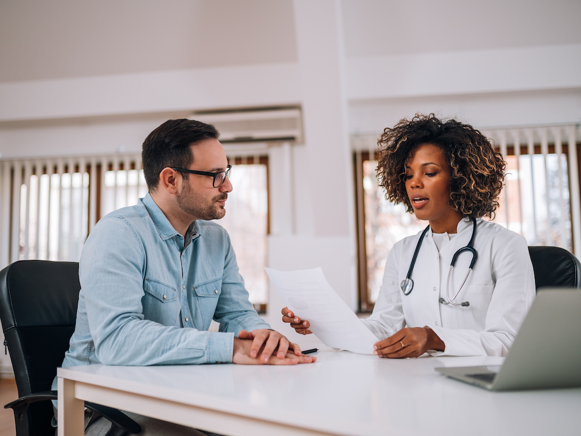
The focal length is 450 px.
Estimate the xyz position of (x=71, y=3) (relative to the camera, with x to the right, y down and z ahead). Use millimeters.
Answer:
(-1893, -1855, 3851)

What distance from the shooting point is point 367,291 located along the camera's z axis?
430cm

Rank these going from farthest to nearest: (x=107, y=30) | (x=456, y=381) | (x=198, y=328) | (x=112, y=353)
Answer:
1. (x=107, y=30)
2. (x=198, y=328)
3. (x=112, y=353)
4. (x=456, y=381)

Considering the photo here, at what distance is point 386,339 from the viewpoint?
1.12 meters

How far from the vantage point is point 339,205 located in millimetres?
3775

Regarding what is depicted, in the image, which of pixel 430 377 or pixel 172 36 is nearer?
pixel 430 377

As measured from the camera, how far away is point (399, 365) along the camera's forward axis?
3.33ft

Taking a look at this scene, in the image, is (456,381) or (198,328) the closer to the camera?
(456,381)

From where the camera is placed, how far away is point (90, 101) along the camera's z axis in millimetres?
4395

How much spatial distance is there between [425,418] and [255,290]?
12.7ft

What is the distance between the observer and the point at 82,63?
4289 millimetres

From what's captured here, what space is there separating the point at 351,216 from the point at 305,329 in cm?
294

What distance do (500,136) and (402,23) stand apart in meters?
1.37

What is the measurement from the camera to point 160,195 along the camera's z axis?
4.78 feet

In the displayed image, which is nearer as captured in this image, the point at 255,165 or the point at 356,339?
the point at 356,339

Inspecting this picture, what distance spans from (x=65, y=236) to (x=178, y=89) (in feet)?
6.47

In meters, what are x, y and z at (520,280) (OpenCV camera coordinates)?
(0.69, 0.19, 1.35)

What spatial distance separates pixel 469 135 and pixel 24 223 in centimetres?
470

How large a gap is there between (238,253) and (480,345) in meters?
3.43

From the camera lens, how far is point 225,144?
4.39 metres

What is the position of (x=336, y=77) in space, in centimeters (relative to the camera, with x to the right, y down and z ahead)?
(35, -106, 342)

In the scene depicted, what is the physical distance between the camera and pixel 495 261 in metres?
1.46

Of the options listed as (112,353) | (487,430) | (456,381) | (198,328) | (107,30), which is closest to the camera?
(487,430)
